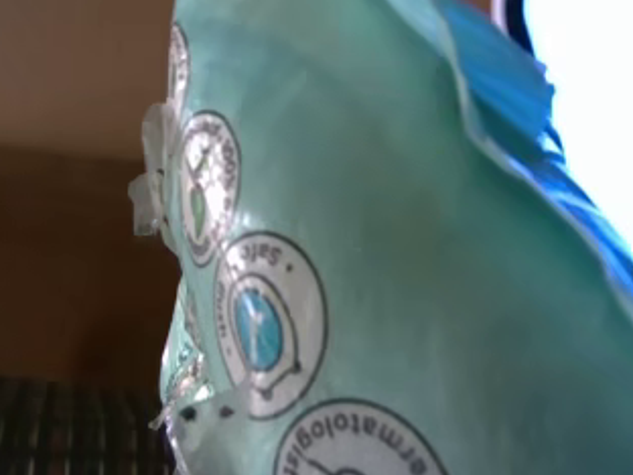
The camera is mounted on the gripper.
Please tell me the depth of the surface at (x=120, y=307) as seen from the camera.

848 millimeters

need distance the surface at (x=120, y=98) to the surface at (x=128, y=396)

268 millimeters

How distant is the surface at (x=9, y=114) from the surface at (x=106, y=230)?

236 millimeters

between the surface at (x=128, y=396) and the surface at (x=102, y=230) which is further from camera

the surface at (x=102, y=230)

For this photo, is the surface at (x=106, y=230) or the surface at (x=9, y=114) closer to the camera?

the surface at (x=9, y=114)

